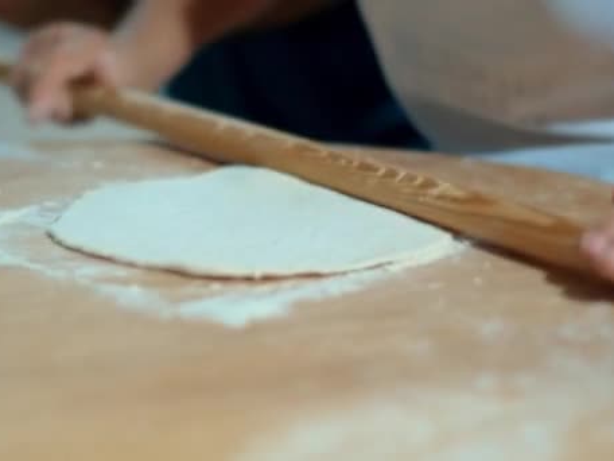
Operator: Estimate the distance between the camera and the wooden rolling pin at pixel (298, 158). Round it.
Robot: 1.3 m
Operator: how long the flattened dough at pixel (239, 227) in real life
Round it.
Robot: 0.3 m
